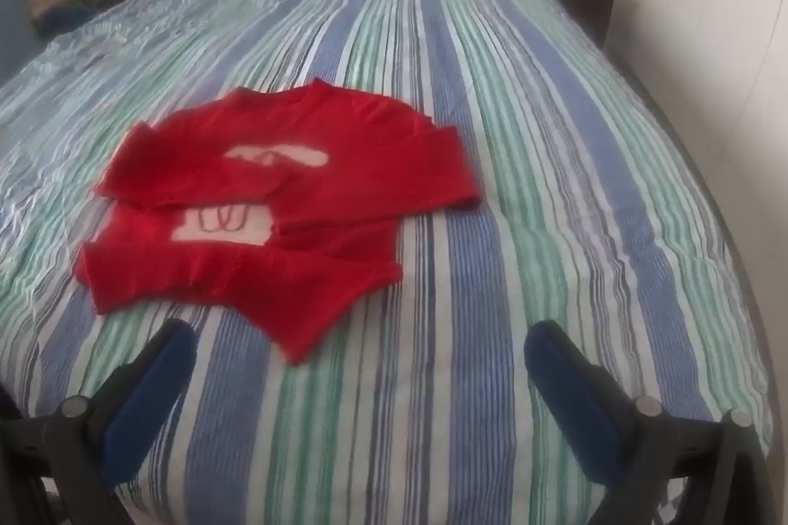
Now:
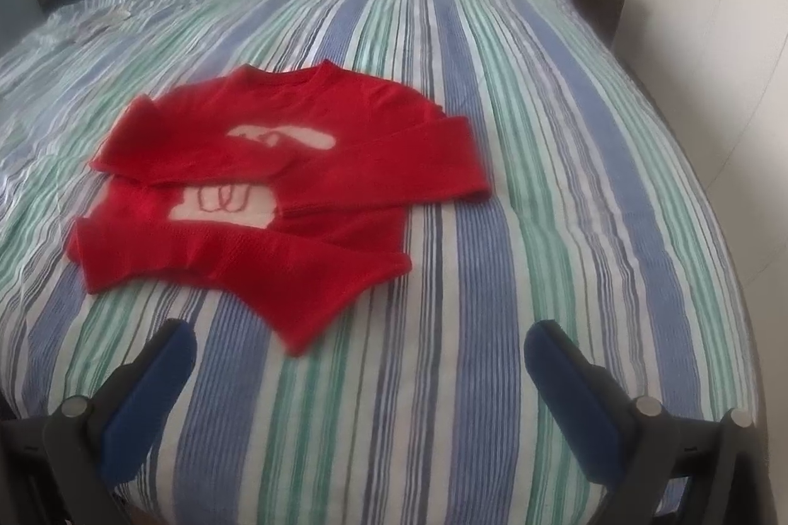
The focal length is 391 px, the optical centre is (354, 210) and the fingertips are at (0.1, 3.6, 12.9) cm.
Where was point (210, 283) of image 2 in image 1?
[212, 300]
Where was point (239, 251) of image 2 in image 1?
[239, 268]
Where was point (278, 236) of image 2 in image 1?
[276, 252]
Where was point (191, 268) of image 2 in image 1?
[193, 286]
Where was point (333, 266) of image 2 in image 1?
[329, 278]
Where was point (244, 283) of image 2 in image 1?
[244, 298]
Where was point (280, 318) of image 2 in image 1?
[280, 330]
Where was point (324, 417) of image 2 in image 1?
[324, 423]
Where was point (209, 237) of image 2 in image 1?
[210, 255]
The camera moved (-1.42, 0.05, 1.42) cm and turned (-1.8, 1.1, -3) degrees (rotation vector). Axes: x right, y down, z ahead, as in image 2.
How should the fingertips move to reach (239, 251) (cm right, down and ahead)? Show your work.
Same point in image 1: (239, 268)
Lens distortion: too large to triangulate
Depth: about 32.1 cm
Right of the camera: about -9.8 cm
Down from the camera: about 3.5 cm
From the fingertips = (right, down, depth) - fingertips = (-9.8, 3.5, 32.1) - (0.1, 3.6, 12.9) = (-9.9, -0.1, 19.2) cm
Between the fingers? no
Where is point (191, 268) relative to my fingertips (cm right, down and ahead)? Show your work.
Same point in image 1: (193, 286)
Lens distortion: small
Without the rotation = (193, 286) rotated by (1.8, -1.1, 3) degrees = (182, 265)
Disparity in x = 182 - 191 = -9 px, too small to triangulate
Depth: about 32.2 cm
Right of the camera: about -14.5 cm
Down from the camera: about 5.1 cm
From the fingertips = (right, down, depth) - fingertips = (-14.5, 5.1, 32.2) - (0.1, 3.6, 12.9) = (-14.6, 1.5, 19.3) cm
Between the fingers? no
